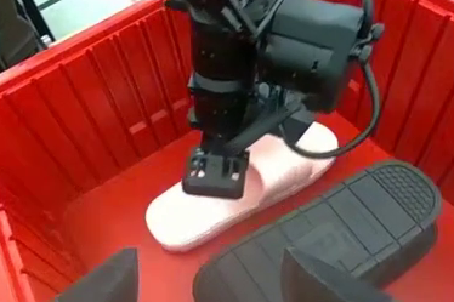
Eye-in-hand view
In a copy of this image mirrored top-to-bottom, is the black slide seen at (327, 234) to the left or right of the pink slide seen at (205, 222)? -> right
If the robot finishes with the black slide seen at (327, 234) and moves on to the pink slide seen at (205, 222), is its sideways motion in the image to the left or right? -> left
